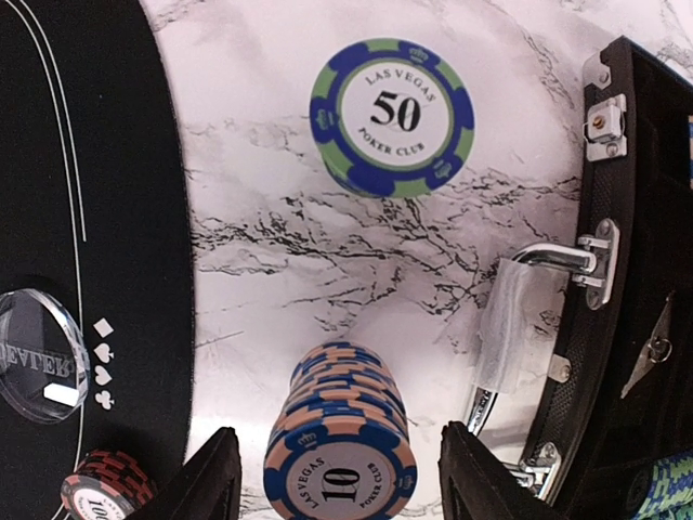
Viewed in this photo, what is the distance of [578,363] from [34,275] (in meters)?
0.232

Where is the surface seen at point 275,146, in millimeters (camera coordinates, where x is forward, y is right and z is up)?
(132, -23, 40)

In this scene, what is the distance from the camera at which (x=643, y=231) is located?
0.111 metres

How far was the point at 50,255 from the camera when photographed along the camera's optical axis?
123mm

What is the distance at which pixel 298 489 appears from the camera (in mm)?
82

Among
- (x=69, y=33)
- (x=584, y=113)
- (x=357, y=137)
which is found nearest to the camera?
(x=357, y=137)

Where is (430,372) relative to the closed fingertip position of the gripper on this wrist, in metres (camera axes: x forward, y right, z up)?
(0.049, 0.036, 0.006)

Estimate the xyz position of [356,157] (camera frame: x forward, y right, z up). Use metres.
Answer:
(0.080, 0.004, 0.022)

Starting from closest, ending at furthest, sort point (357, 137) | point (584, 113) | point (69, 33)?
point (357, 137), point (69, 33), point (584, 113)

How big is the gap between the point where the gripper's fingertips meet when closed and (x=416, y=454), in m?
0.070

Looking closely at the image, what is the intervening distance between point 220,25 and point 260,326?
121 millimetres

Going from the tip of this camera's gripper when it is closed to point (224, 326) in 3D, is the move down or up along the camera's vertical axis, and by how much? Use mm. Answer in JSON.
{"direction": "up", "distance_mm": 26}

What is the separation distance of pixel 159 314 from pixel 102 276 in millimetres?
29

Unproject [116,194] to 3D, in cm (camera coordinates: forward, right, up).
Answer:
(12.5, -8.5, 2.4)

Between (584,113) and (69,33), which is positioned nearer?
(69,33)

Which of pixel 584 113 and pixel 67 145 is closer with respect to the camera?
pixel 67 145

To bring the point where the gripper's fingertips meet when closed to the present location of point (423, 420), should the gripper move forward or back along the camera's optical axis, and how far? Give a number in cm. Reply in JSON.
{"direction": "forward", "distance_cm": 5.1}

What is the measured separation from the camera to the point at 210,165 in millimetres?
130

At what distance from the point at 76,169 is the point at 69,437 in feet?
0.395

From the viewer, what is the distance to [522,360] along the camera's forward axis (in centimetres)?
14.6

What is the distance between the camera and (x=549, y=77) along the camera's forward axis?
0.140m

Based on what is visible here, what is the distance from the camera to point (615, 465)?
0.424ft

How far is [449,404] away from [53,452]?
0.622 feet

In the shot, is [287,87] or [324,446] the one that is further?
[287,87]

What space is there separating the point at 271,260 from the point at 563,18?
0.607ft

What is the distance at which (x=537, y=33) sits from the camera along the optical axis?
5.42 inches

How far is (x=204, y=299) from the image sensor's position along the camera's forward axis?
133mm
